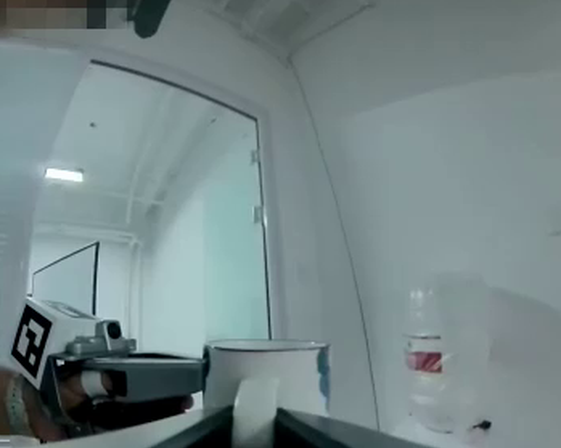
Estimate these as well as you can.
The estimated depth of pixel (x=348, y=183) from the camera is 1.23 m.
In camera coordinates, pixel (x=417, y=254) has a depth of 0.89 m.
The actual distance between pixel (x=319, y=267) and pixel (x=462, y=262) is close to 0.67 m.
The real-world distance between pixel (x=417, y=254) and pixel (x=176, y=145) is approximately 3.22 m.
